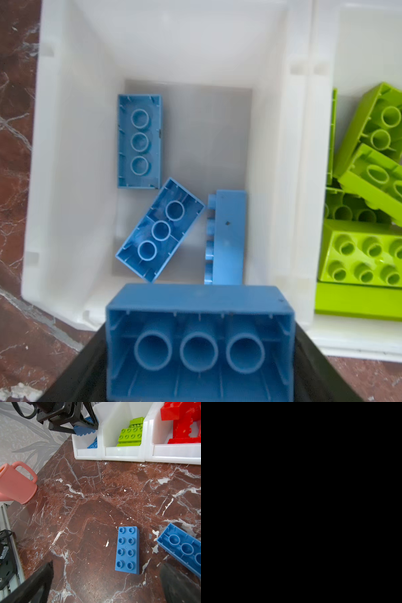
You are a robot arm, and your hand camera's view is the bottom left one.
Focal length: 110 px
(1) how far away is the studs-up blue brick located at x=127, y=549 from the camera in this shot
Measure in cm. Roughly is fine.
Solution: Approx. 17 cm
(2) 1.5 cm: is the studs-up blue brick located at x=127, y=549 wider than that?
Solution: Yes
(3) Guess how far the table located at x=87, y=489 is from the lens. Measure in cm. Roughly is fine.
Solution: Approx. 32 cm
